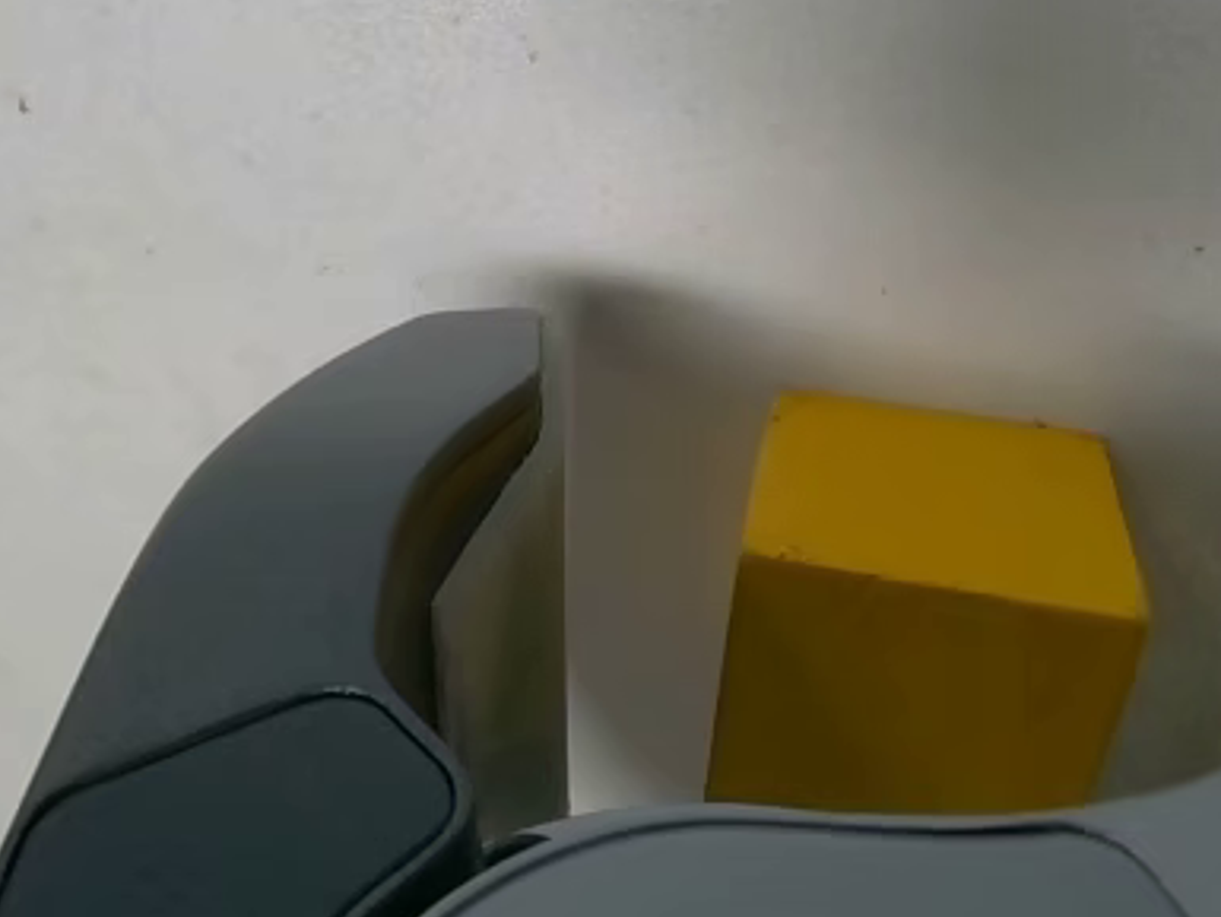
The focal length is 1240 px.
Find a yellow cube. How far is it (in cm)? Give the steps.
Location: (940, 607)
Opposite edges: (737, 593), (1139, 651)
Apparent span = √((1139 - 737)² + (651 - 593)²) = 406 px
Actual span ≈ 3.6 cm
Depth = focal length · actual span / apparent span = 1240 · 3.6 / 406 = 11.0 cm
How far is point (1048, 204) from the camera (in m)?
0.132
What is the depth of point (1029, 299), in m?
0.138
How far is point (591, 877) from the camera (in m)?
0.062
